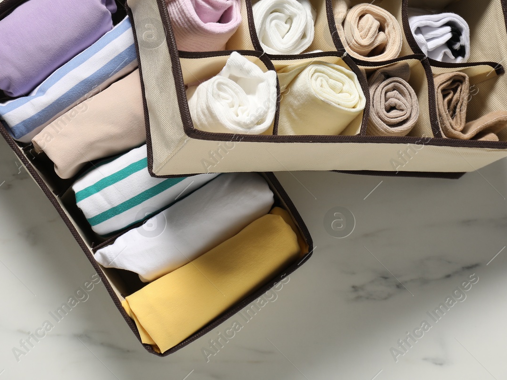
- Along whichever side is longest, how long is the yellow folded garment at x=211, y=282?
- around 15.3 cm
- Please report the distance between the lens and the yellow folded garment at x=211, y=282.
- around 53.6 cm
